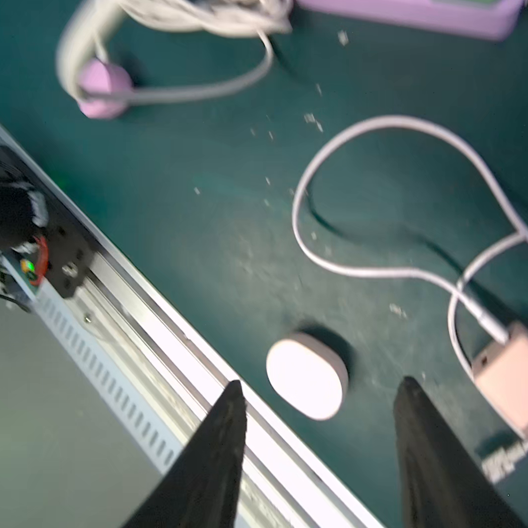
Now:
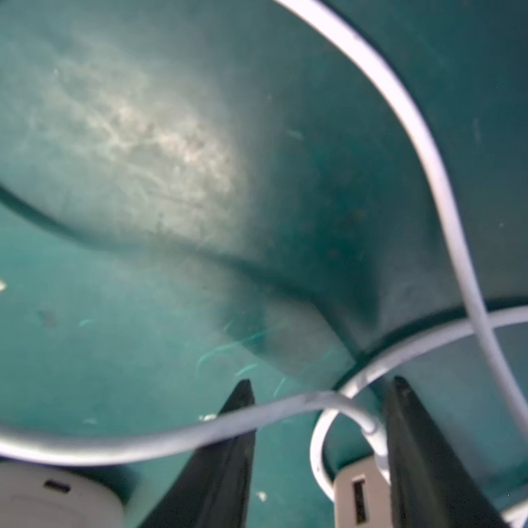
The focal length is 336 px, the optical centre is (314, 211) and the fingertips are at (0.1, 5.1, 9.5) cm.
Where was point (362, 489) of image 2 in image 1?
[486, 360]
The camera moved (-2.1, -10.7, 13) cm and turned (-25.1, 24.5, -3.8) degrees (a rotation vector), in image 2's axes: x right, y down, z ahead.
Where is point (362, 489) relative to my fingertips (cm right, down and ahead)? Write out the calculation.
Match in image 1: (486, 360)
Lens distortion: small
Without the rotation = (486, 360) rotated by (25.1, -24.5, 3.8) degrees = (317, 200)
Parallax in y = 200 - 489 = -289 px
Pixels from centre = 200 - 211 = -11 px
Depth = (focal length * move down - pixels from centre * move ahead) / parallax = (336 * (-10.7) - (-11) * 13) / (-289) = (-3595.2 - (-143)) / (-289) = -3452.2 / (-289) = 11.9 cm
Right of the camera ~ 1.7 cm
Down from the camera ~ 9.2 cm
From the fingertips = (right, down, depth) - fingertips = (1.7, 9.2, 11.9) - (0.1, 5.1, 9.5) = (1.6, 4.1, 2.4) cm
Between the fingers? no
